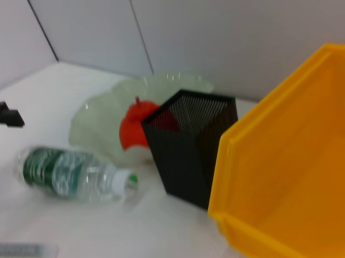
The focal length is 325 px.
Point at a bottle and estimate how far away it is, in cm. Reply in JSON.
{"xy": [70, 175], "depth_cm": 39.6}
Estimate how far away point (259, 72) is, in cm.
47.2
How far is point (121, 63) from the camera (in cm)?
71.6
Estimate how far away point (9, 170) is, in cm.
52.5
